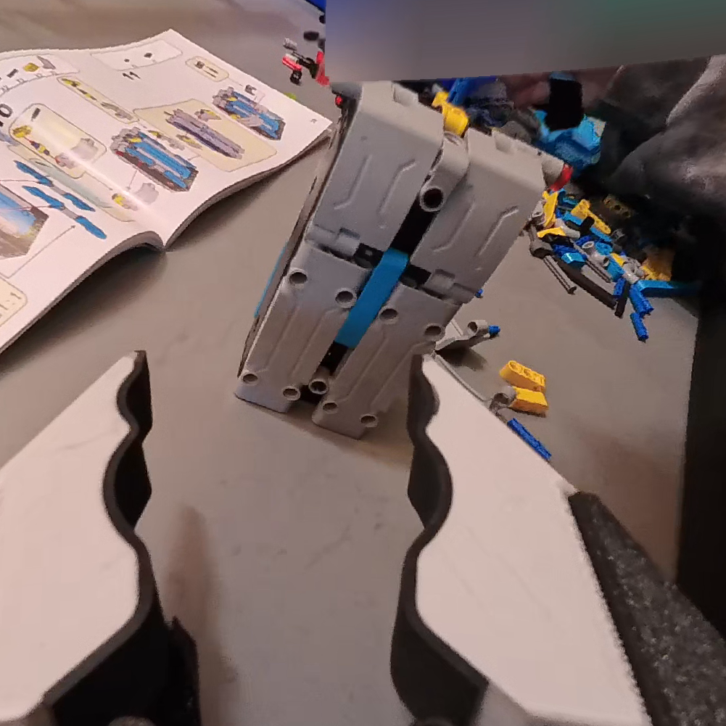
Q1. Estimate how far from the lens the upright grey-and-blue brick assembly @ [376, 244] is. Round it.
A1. About 7 inches.

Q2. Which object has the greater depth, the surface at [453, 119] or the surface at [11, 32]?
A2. The surface at [11, 32].

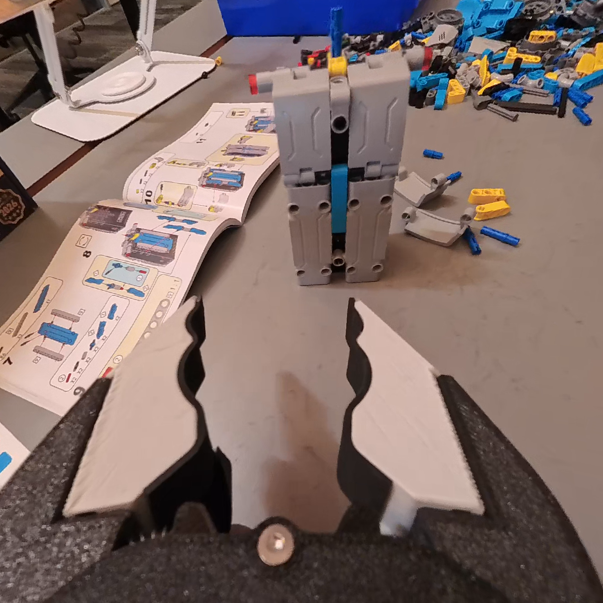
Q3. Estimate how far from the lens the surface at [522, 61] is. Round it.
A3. About 15 inches.

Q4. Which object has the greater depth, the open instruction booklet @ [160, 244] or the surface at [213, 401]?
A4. The open instruction booklet @ [160, 244].

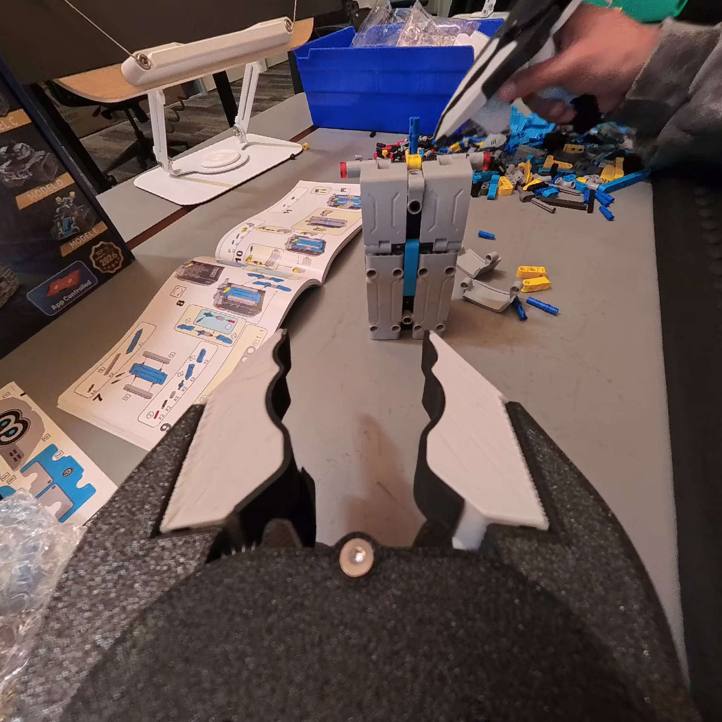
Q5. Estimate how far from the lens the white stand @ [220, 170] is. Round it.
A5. About 17 inches.

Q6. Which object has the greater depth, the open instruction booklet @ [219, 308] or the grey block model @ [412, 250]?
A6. The open instruction booklet.

